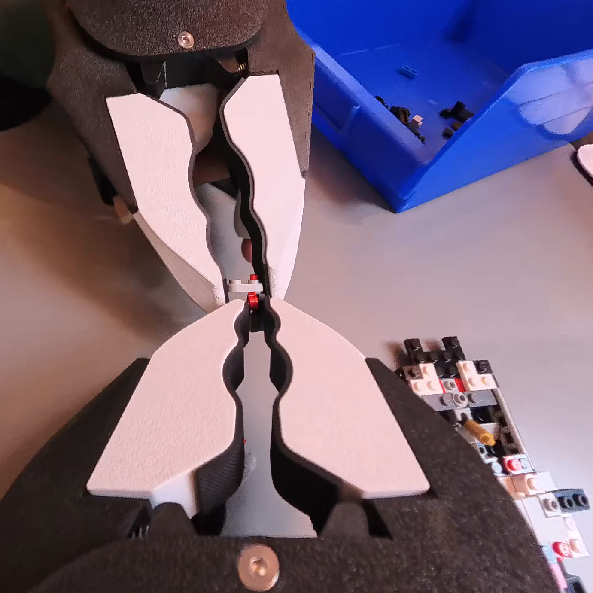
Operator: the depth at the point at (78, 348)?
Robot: Approximately 0.155 m.
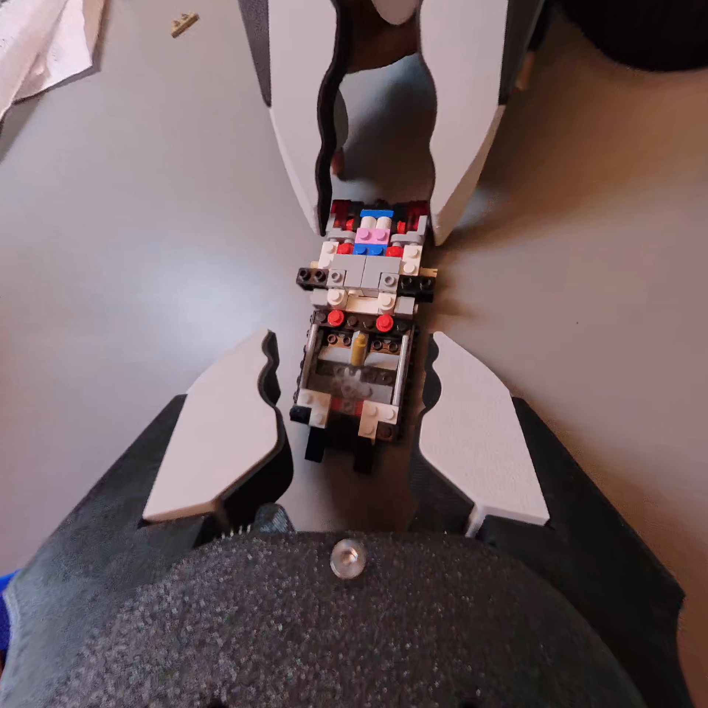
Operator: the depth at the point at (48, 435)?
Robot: Approximately 0.188 m.
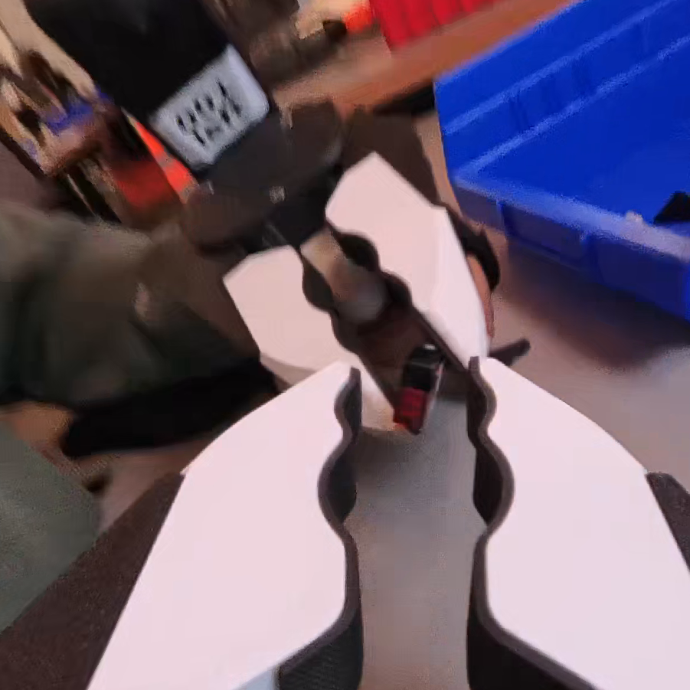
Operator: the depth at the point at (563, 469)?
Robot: Approximately 0.090 m.
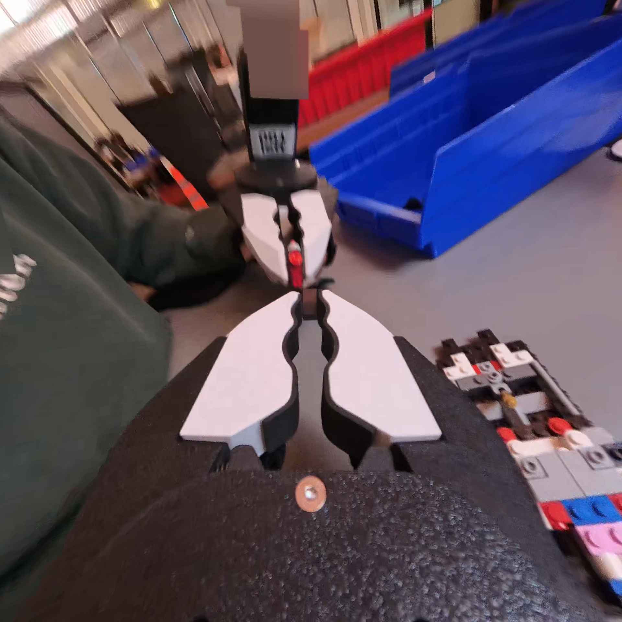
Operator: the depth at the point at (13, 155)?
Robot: Approximately 0.256 m.
